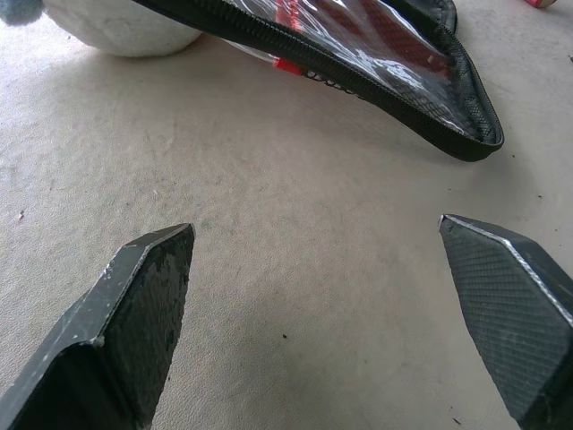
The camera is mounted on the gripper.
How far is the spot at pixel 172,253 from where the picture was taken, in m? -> 0.083 metres
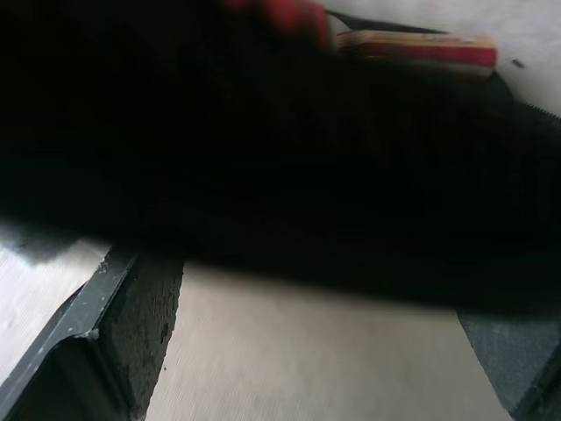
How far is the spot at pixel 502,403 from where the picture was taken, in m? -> 0.073 metres
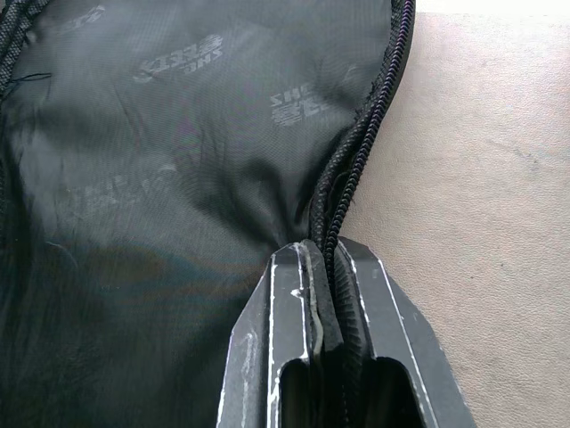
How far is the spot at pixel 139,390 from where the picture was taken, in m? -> 0.089 metres
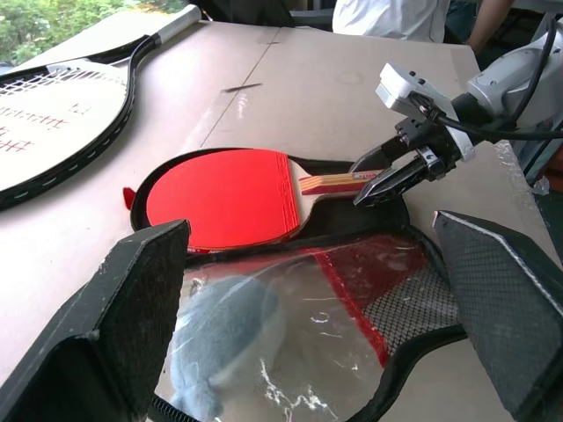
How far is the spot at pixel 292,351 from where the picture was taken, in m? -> 0.241 metres
